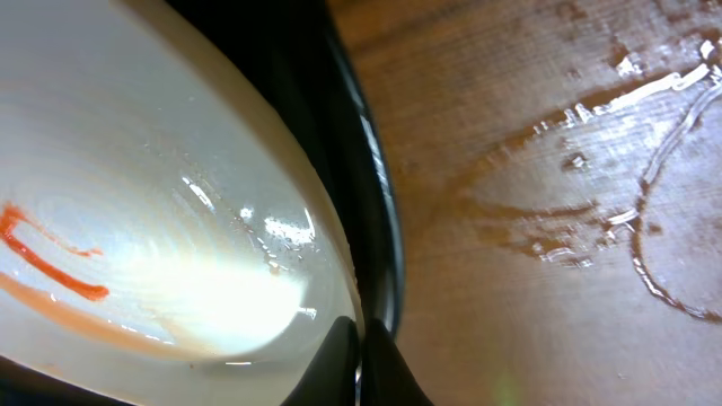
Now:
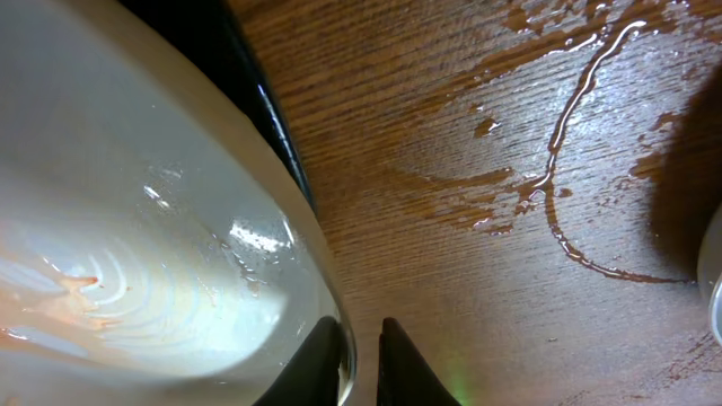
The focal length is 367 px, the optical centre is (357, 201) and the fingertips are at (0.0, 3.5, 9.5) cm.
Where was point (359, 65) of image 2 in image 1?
[452, 102]
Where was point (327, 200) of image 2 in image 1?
[405, 224]
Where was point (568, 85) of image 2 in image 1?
[666, 120]
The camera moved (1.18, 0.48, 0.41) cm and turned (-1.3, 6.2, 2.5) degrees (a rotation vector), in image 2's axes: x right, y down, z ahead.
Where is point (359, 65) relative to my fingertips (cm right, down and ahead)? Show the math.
Same point in image 1: (452, 102)
Lens distortion: small
With the camera's turn undone = (452, 102) rotated by (1.3, -6.2, -2.5) degrees = (407, 92)
Parallax in x = 407 - 359 = 48 px
Pixels from centre = 407 - 357 = 50 px
Depth = (focal length * move right - pixels from centre * move ahead) / parallax = (367 * 1.18 - 50 * 0.41) / 48 = (433.06 - 20.5) / 48 = 412.56 / 48 = 8.6 cm
Right of the camera = (x - centre x) * depth / focal length = (359 - 357) * 8.6 / 367 = 0.0 cm
Down from the camera = (y - centre y) * depth / focal length = (65 - 201) * 8.6 / 367 = -3.2 cm
From the fingertips = (right, down, depth) - fingertips = (0.0, -3.2, 8.6) - (0.0, 3.5, 9.5) = (0.0, -6.7, -0.9) cm
Would the fingertips close on that exact spot? no
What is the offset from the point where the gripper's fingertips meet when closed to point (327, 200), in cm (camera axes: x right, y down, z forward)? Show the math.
Same point in image 1: (405, 224)
Lens distortion: small
With the camera's turn undone = (405, 224) rotated by (1.3, -6.2, -2.5) degrees = (366, 214)
Parallax in x = 366 - 327 = 39 px
Pixels from centre = 366 - 357 = 9 px
Depth = (focal length * move right - pixels from centre * move ahead) / parallax = (367 * 1.18 - 9 * 0.41) / 39 = (433.06 - 3.69) / 39 = 429.37 / 39 = 11.0 cm
Right of the camera = (x - centre x) * depth / focal length = (327 - 357) * 11.0 / 367 = -0.9 cm
Down from the camera = (y - centre y) * depth / focal length = (200 - 201) * 11.0 / 367 = 0.0 cm
From the fingertips = (right, down, depth) - fingertips = (-0.9, 0.0, 11.0) - (0.0, 3.5, 9.5) = (-0.9, -3.5, 1.5) cm
Would the fingertips close on that exact spot? no
